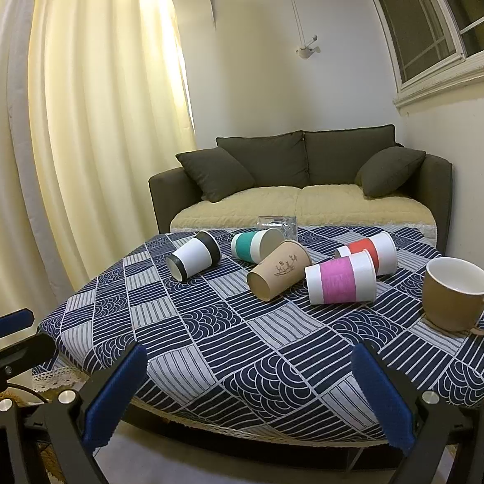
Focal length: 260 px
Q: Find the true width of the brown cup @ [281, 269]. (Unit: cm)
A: 5.7 centimetres
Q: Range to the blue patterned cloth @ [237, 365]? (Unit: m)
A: 0.273 metres
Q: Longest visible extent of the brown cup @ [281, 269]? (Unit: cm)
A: 10.5 centimetres
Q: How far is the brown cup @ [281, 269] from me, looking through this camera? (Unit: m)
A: 0.367 metres
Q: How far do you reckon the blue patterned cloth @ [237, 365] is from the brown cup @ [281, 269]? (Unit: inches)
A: 6.1 inches
